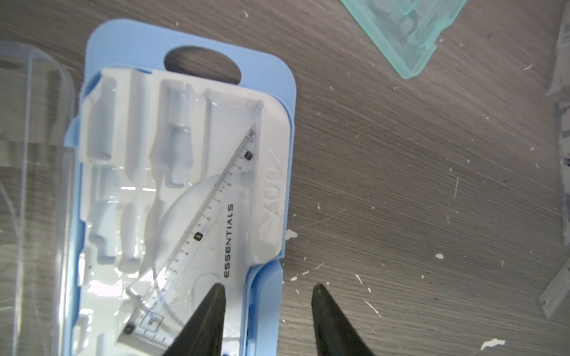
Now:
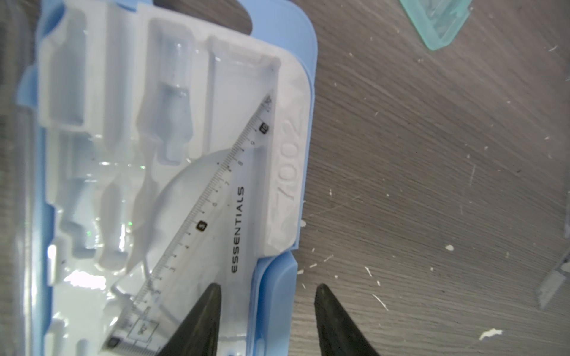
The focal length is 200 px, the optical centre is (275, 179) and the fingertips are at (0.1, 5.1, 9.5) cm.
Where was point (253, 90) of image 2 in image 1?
[241, 126]
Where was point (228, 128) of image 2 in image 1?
[222, 156]
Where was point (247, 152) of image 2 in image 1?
[235, 175]
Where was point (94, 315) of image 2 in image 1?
[112, 312]
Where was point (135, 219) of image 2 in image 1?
[147, 231]
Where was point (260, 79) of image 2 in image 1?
[247, 117]
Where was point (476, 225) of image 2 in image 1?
[465, 234]
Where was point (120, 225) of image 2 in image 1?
[135, 237]
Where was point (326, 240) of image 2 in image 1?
[316, 250]
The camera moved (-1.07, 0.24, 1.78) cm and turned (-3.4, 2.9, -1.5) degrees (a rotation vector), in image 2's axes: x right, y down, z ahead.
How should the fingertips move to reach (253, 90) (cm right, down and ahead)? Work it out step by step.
Match in image 1: (241, 126)
Lens distortion: small, but non-square pixels can throw off triangulation
Depth by eye ≈ 8.8 cm
Right of the camera ≈ -1.0 cm
Down from the camera ≈ -3.7 cm
From the fingertips = (right, down, depth) - fingertips = (-1.0, -3.7, 8.8) - (0.1, 5.1, 9.5) = (-1.1, -8.8, -0.7) cm
Between the fingers? no
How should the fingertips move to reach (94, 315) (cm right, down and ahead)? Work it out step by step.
Match in image 1: (112, 312)
Lens distortion: small
Without the rotation = (112, 312) rotated by (3.4, -2.9, 1.5) degrees = (98, 296)
Shift in y = 296 - 315 = -19 px
Pixels from centre = 296 - 179 = 117 px
Depth = (focal length * move down - pixels from centre * move ahead) / shift = (200 * 0.24 - 117 * 1.78) / (-19) = (48 - 208.26) / (-19) = -160.26 / (-19) = 8.4 cm
Right of the camera ≈ -7.6 cm
Down from the camera ≈ 5.4 cm
From the fingertips = (right, down, depth) - fingertips = (-7.6, 5.4, 8.4) - (0.1, 5.1, 9.5) = (-7.7, 0.3, -1.1) cm
Between the fingers? no
